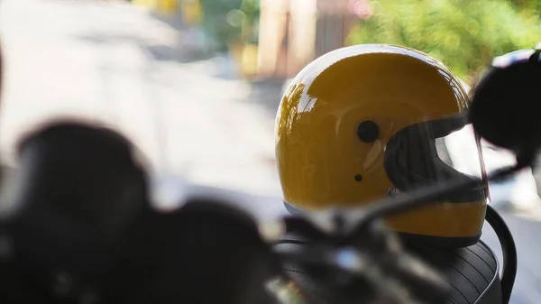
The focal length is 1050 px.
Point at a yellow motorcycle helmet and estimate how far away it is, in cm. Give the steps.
Position in the image: (380, 140)
Opposite edges: (286, 89), (486, 198)
Size in the image = √((486 − 286)² + (198 − 89)²) = 228 px
Actual size ≈ 32.0 cm
Depth = focal length × actual size / size in the image = 1050 × 32.0 / 228 = 147.4 cm
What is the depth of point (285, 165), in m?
1.567
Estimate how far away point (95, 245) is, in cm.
81.5
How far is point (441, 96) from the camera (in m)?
1.481
